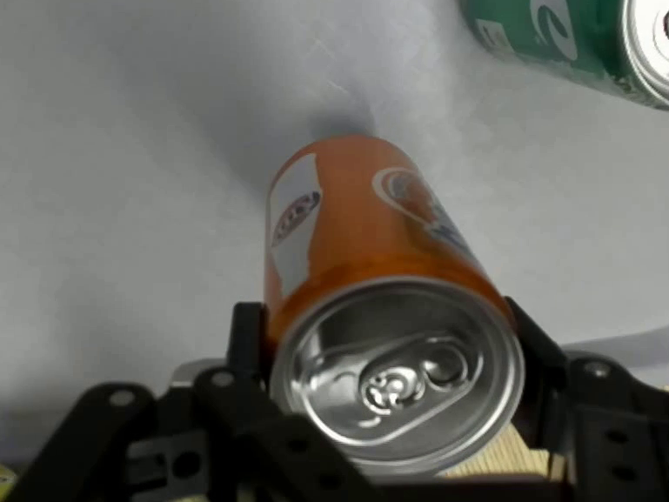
1. Distance of pixel <357, 389> from the lens?
A. 0.14 m
B. 0.09 m
C. 0.22 m
D. 0.06 m
A
2. What is the depth value of pixel <444, 33>?
A. 0.11 m
B. 0.25 m
B
3. Determine whether pixel <424, 440> or pixel <246, 120> is closer to the camera.
A. pixel <424, 440>
B. pixel <246, 120>
A
